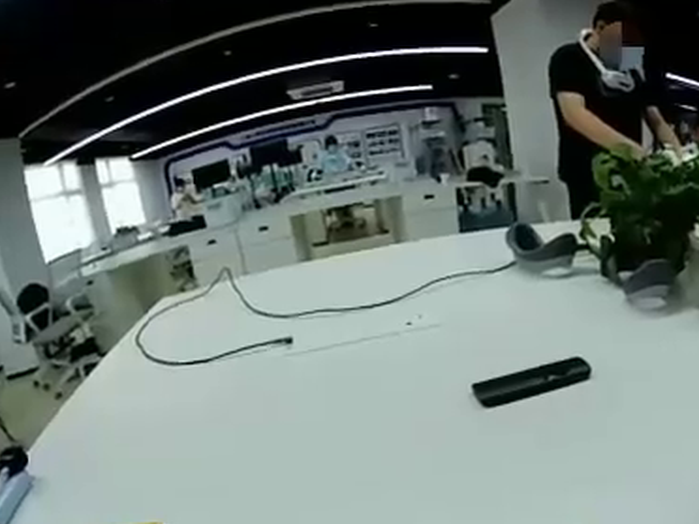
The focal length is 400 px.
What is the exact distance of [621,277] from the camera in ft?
2.05

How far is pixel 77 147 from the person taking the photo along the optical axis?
4282mm

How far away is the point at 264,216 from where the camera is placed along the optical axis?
277.8 cm

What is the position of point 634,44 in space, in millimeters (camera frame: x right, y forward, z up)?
(1070, 1103, 946)

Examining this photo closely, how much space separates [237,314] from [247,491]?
559mm

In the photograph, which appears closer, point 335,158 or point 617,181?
point 617,181

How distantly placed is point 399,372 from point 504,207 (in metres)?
3.21

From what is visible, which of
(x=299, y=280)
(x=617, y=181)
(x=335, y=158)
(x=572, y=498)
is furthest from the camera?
(x=335, y=158)

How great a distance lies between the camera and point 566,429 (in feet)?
1.07

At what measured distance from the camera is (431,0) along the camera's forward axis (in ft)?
10.23

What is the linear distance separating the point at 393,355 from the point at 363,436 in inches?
6.85

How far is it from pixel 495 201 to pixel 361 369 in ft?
10.46

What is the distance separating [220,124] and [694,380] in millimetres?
6003

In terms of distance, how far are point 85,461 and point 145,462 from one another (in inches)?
4.87

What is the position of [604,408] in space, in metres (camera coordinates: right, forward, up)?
(0.271, 0.338, -0.145)

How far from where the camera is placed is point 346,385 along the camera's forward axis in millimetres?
494

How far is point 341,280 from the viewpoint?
3.111 ft

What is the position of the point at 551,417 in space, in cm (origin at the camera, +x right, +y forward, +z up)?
(20.8, 34.8, -15.4)

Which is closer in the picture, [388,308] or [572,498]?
[572,498]

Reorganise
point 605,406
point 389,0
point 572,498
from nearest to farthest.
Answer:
point 572,498 < point 605,406 < point 389,0

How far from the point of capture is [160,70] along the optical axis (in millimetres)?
3519

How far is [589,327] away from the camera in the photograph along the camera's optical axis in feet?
1.66

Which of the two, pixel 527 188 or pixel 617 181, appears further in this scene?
pixel 527 188
